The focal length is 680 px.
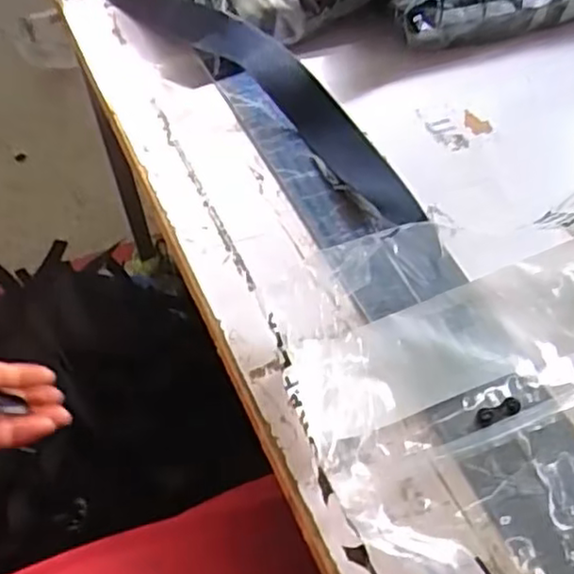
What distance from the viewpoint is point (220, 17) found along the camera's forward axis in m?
0.60

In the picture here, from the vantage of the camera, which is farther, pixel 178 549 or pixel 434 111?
pixel 434 111

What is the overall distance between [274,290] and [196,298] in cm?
6.1

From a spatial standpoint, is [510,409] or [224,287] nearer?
[510,409]

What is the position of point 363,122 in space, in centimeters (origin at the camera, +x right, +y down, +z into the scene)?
(6.3, -13.3, 56.5)

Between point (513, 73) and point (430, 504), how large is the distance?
40.6cm

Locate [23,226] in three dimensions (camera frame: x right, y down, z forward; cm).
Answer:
(-53.7, -12.0, 145.0)

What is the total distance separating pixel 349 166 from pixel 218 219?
0.370 ft

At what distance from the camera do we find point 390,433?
1.259ft

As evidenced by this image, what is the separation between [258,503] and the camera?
1.441 ft

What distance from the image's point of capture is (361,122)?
0.57 metres

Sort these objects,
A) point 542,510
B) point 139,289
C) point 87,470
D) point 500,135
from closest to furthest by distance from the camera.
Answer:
point 542,510
point 500,135
point 87,470
point 139,289

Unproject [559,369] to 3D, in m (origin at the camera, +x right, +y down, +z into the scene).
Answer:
(0.170, 0.052, 0.413)

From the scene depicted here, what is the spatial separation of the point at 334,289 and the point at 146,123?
0.25m

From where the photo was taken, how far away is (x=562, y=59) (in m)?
0.61

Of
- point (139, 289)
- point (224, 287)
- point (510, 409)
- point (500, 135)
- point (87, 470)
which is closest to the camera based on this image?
point (510, 409)

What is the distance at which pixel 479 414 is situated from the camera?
15.23 inches

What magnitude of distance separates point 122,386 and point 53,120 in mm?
1126

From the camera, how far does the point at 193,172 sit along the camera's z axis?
530 mm

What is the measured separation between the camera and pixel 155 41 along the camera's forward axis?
64.8 cm

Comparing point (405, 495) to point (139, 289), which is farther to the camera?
point (139, 289)

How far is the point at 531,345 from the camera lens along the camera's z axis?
0.42 meters

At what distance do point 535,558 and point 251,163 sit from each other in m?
0.34
